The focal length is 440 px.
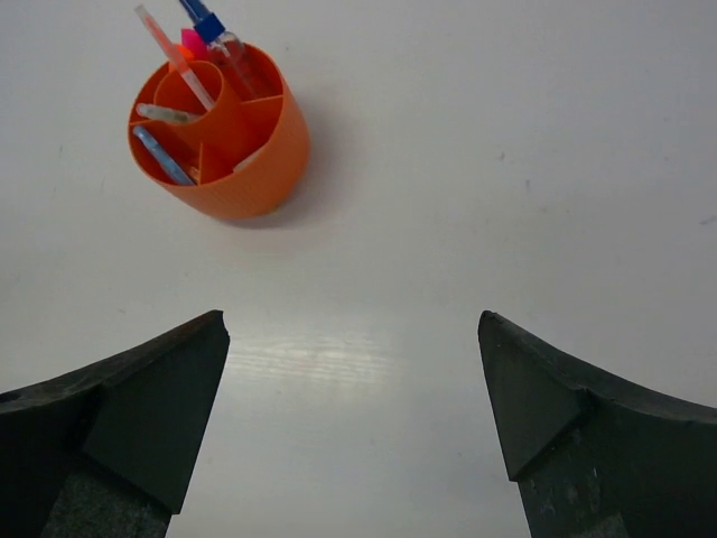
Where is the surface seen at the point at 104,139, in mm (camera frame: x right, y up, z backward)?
(-311, 149, -514)

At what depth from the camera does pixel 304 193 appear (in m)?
0.444

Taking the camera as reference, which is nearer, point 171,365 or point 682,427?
point 682,427

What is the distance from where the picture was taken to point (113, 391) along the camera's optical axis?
0.084m

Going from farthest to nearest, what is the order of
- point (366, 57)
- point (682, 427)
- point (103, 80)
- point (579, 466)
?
point (103, 80) → point (366, 57) → point (579, 466) → point (682, 427)

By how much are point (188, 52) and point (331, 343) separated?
0.917 feet

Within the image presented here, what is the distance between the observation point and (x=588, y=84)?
1.383 ft

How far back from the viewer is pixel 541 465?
0.095m

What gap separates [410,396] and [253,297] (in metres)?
0.173

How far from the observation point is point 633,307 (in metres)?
0.357

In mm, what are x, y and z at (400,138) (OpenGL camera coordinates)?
(32, 128, -442)

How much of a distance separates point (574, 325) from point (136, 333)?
407 millimetres

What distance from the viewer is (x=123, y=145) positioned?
1.660ft

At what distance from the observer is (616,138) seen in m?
0.401

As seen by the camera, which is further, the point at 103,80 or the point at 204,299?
the point at 103,80

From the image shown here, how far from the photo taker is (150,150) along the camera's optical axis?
0.390m

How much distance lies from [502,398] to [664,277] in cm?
31.6

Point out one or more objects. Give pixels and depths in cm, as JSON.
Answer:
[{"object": "grey pen", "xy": [160, 112], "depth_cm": 33.9}, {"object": "pink pen", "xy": [171, 47], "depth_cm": 34.4}, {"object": "blue-capped bottle", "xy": [207, 22], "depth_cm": 35.7}, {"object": "tub", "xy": [260, 168], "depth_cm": 36.0}, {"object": "blue capsule", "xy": [163, 155], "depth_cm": 39.3}]
